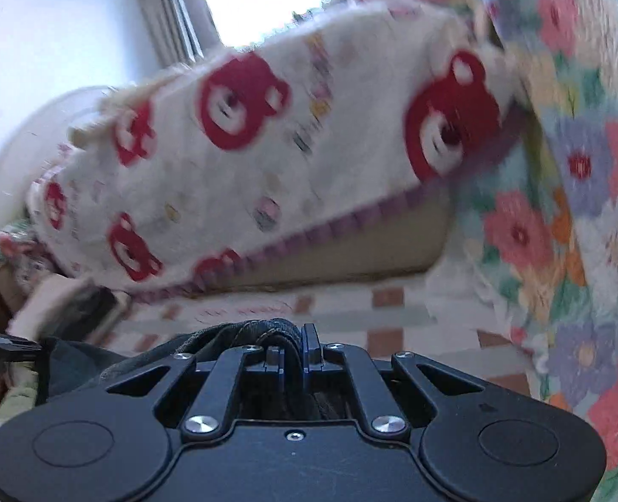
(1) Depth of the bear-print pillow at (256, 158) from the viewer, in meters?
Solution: I'd say 0.670 m.
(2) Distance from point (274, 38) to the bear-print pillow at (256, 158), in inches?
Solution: Around 11.0 in, point to point.
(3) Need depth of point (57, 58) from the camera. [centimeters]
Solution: Its depth is about 135.0 cm.
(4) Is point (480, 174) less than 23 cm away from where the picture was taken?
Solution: No.
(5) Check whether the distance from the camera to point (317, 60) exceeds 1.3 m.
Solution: No.
